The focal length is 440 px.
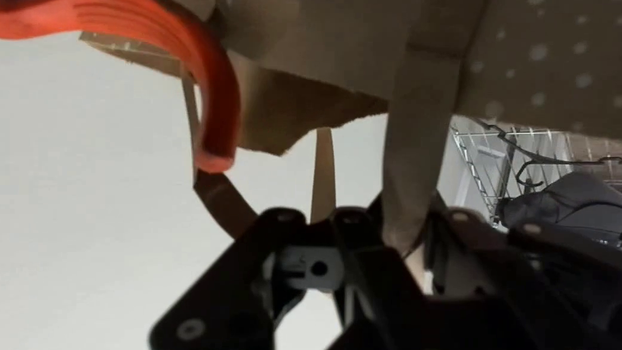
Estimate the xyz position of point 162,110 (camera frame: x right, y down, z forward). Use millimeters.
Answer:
(-179, -78, 533)

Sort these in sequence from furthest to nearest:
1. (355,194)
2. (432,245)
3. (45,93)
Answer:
1. (355,194)
2. (45,93)
3. (432,245)

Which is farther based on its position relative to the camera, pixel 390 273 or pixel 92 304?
pixel 92 304

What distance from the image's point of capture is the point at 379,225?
13.3 centimetres

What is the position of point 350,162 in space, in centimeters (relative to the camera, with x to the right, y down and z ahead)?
(7.0, -2.2, 76.9)

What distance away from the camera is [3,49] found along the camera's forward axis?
417 mm

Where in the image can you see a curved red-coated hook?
(149, 18)

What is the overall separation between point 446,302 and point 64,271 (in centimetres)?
47.2

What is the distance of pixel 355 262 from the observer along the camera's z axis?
3.94 inches

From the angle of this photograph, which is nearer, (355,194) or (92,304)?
(92,304)

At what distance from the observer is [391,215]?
0.132m

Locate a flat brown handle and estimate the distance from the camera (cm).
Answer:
(416, 137), 12.4 cm

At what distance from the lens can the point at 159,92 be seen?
20.89 inches

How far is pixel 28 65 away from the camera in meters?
0.432

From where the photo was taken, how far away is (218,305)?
9.3cm

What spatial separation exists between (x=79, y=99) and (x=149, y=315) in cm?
26.0

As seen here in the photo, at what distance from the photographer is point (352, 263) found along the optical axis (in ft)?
0.332

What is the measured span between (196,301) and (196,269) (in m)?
0.506

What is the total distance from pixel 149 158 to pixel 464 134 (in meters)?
0.671
